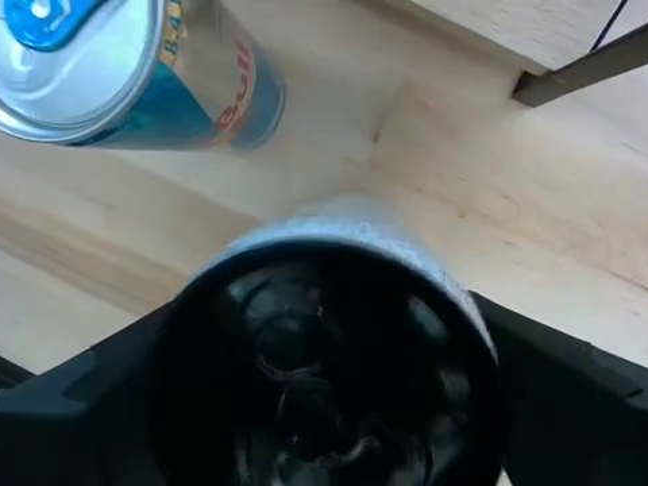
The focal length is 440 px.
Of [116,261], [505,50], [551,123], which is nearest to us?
[505,50]

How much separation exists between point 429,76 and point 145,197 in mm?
152

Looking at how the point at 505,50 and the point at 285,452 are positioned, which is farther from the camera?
the point at 505,50

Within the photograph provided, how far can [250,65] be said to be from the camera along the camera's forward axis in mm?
139

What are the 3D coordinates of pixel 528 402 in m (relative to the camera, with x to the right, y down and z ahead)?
(0.035, 0.028, 0.079)

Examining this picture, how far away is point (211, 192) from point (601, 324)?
0.643 ft

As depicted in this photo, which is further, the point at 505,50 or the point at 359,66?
the point at 359,66

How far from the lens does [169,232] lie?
0.23 metres

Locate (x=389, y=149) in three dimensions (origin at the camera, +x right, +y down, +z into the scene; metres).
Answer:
(0.030, -0.044, 0.209)

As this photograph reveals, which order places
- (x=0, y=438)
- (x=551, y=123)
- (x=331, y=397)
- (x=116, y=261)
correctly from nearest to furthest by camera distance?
1. (x=0, y=438)
2. (x=331, y=397)
3. (x=551, y=123)
4. (x=116, y=261)

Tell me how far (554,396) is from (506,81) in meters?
0.17

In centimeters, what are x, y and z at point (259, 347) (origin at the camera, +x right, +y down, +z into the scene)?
(-1.1, 1.8, 7.4)

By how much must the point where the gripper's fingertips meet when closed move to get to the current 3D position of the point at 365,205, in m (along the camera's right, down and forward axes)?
(0.017, -0.037, 0.105)

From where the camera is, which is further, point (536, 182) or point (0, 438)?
point (536, 182)

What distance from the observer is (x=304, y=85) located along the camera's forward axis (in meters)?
0.21

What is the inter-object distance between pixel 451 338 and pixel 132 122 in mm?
77

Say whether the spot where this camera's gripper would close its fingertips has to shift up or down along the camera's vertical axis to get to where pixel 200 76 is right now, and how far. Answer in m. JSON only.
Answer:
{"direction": "up", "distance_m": 0.058}

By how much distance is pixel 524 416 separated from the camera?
0.263 ft

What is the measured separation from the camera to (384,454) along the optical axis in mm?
74

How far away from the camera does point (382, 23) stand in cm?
20.1

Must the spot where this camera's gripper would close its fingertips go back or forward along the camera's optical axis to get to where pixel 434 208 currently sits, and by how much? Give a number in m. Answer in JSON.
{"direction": "forward", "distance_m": 0.101}

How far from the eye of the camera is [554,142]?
0.20 meters

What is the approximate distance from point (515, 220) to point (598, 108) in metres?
0.06

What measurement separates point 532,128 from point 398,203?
6.6 cm

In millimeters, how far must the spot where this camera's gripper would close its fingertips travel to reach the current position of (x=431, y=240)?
116

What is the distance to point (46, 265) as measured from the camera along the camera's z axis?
237 millimetres

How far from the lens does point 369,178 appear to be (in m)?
0.21
